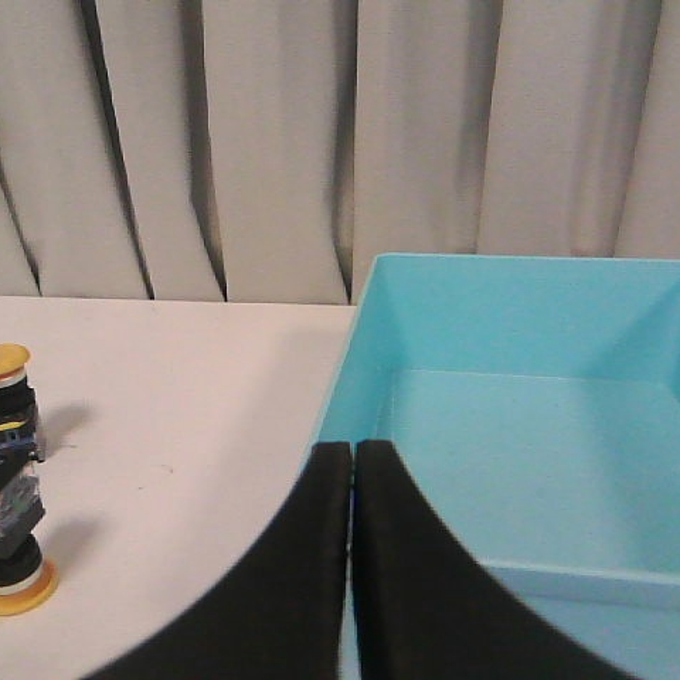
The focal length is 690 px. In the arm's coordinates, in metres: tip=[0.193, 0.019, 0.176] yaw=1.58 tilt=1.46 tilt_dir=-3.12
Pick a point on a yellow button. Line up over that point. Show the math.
Yellow button: pixel (0, 360)
Going straight down, the gripper lands: below the picture
Gap right in the picture ≈ -0.232 m
Gap up in the picture ≈ 0.298 m
Picture right, in the arm's axes = (cos(yaw), sin(yaw)) = (cos(1.58), sin(1.58)) = (-0.009, 1.000)
Picture up, in the arm's axes = (-sin(yaw), cos(yaw)) = (-1.000, -0.009)
Move = gap right * picture right + gap up * picture up = -0.232 * (-0.009, 1.000) + 0.298 * (-1.000, -0.009) = (-0.296, -0.235) m
New position = tip + move = (0.193, 0.019) + (-0.296, -0.235) = (-0.103, -0.216) m
Distance to move = sqrt((-0.296)^2 + (-0.235)^2) = 0.378 m
Already lined up (within 0.02 m)? 0.378 >= 0.02, so no
